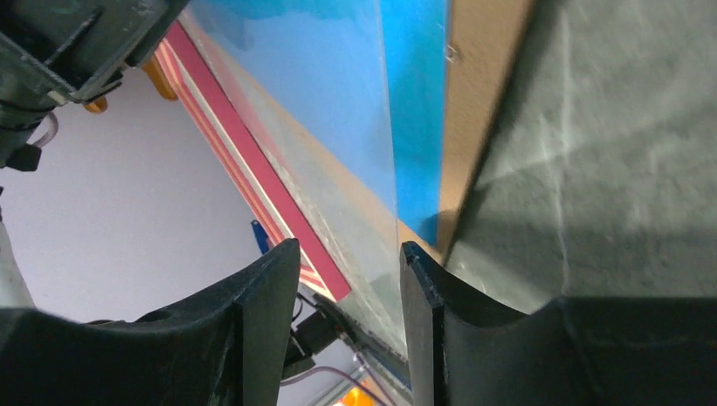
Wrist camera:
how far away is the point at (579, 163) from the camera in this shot Depth: 7.8 cm.
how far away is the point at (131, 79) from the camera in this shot Depth: 85.4 cm.
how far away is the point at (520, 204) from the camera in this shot Depth: 10.1 cm.
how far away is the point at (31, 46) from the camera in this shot Depth: 22.6 cm.
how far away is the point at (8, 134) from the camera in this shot Depth: 28.0 cm.
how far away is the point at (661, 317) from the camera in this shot Depth: 3.3 cm.
